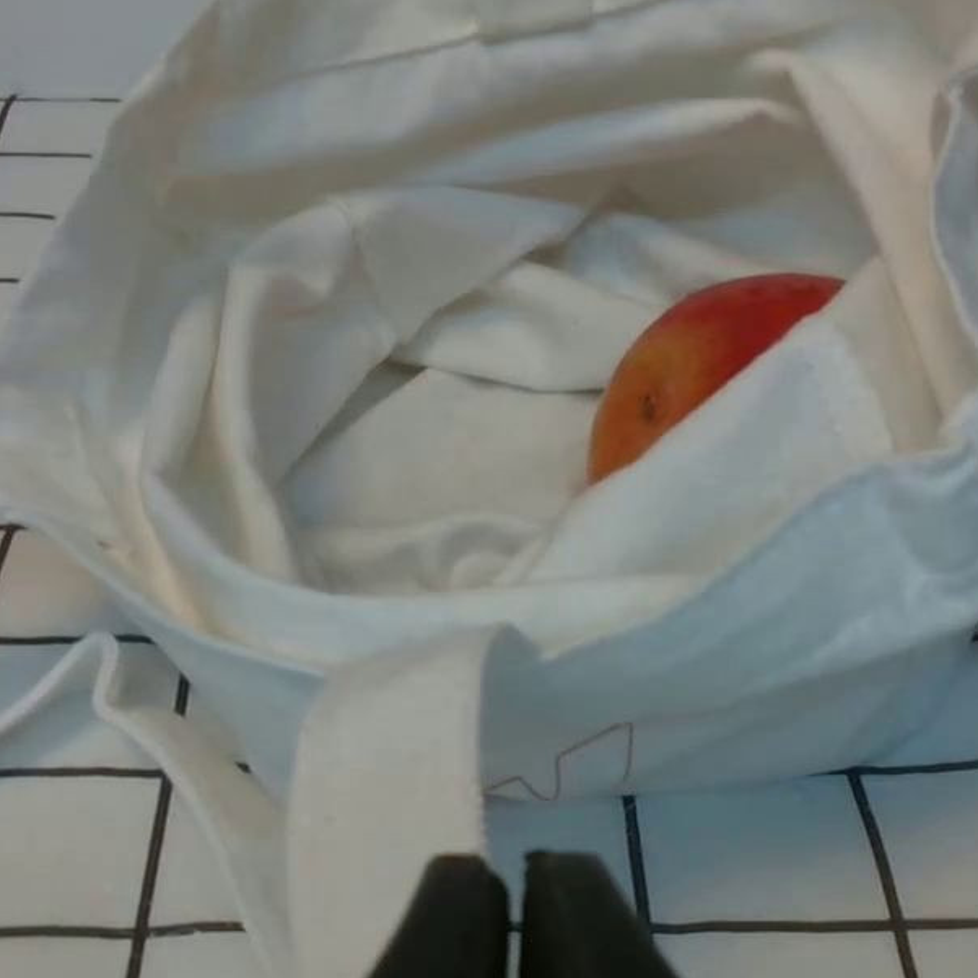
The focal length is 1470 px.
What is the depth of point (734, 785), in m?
0.297
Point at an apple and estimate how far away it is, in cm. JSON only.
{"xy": [684, 366], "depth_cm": 29.7}
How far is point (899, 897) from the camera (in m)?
0.280
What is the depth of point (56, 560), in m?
0.339
